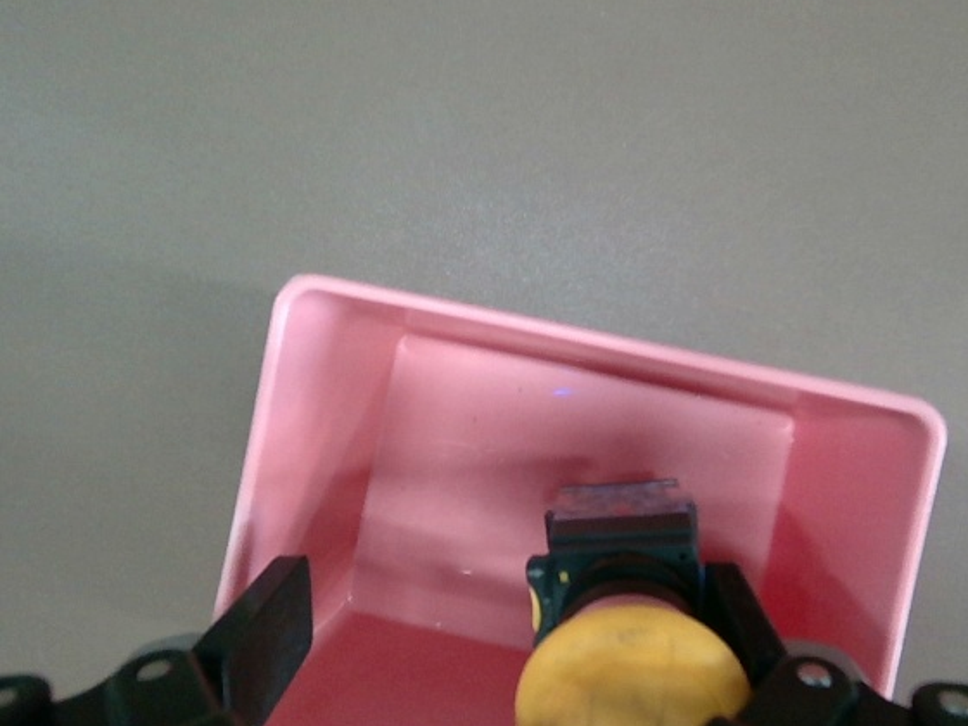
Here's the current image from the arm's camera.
> Is the pink box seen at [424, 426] further left than the gripper is?
Yes.
> How far away along the pointing direction is the pink box from the gripper fingertips?
Approximately 5.0 centimeters.
> What is the Euclidean distance from the gripper fingertips to the yellow cap seen at [624, 676]?
Approximately 5.7 centimeters.
> In the gripper's own frame, where vertically is the pink box compared with the gripper's line of pointing?
Up: 2.5 centimeters.
